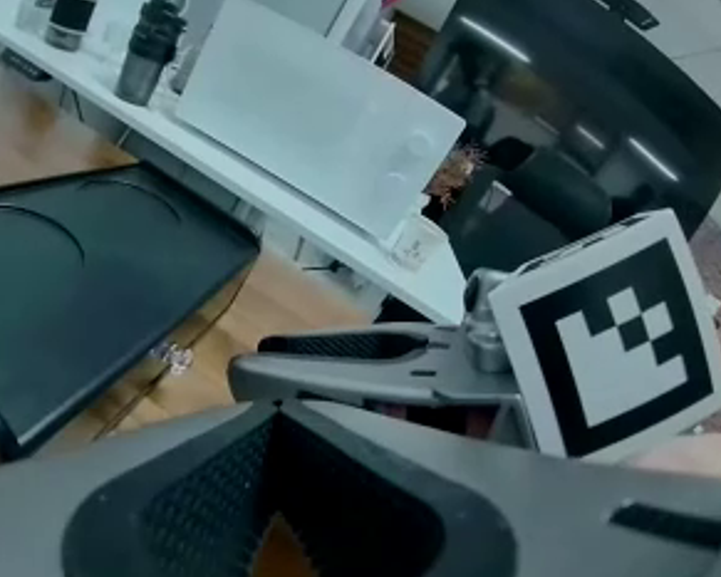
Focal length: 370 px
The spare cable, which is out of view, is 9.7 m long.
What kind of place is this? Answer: It looks like an indoor room with a long white shelf or counter and wooden furniture.
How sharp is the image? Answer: The image is rather soft and a bit blurry, with a cool tint.
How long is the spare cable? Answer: The spare cable is 9.7 m long.
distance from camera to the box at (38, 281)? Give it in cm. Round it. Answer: ~14 centimetres
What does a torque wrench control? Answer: How tightly a fastener is turned
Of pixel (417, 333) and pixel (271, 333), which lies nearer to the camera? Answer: pixel (417, 333)
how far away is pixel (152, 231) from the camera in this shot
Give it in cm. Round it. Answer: ~23 centimetres
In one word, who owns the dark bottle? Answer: Unknown
